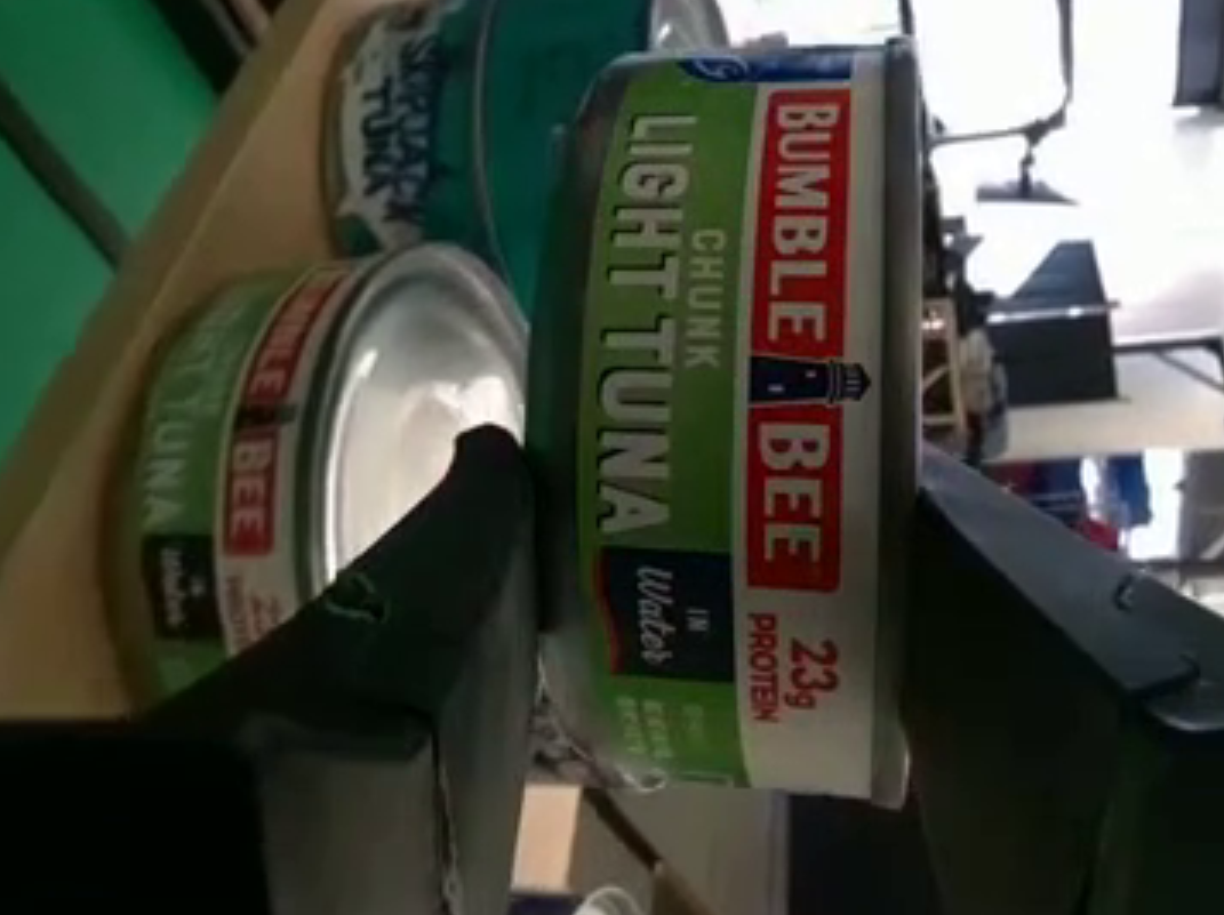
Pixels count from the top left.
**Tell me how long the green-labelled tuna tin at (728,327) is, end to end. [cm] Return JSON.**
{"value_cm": 6.9}

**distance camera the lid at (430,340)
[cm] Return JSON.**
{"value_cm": 17.1}

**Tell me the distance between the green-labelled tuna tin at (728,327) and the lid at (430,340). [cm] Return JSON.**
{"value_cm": 8.6}

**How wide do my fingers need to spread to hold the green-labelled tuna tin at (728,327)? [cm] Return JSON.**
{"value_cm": 3.3}

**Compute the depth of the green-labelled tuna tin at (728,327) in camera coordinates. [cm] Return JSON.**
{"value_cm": 9.4}

